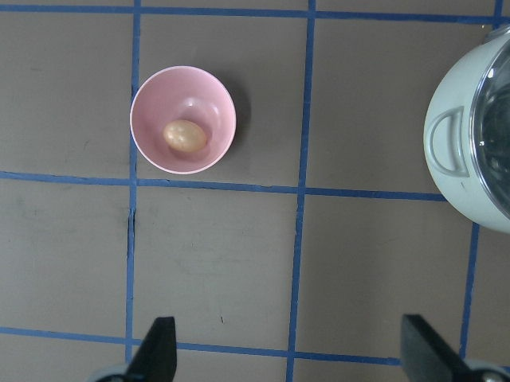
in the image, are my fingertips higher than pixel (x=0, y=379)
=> Yes.
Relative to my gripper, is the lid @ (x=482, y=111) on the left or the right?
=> Right.
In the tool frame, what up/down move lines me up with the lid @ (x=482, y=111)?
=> 117mm up.
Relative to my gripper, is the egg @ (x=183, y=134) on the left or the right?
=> Left.
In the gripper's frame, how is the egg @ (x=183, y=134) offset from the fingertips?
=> 109mm left; 98mm up; 333mm forward.
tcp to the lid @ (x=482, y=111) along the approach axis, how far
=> 221mm.
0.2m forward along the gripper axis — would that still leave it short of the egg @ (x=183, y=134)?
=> Yes.
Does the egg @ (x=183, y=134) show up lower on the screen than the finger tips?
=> No.
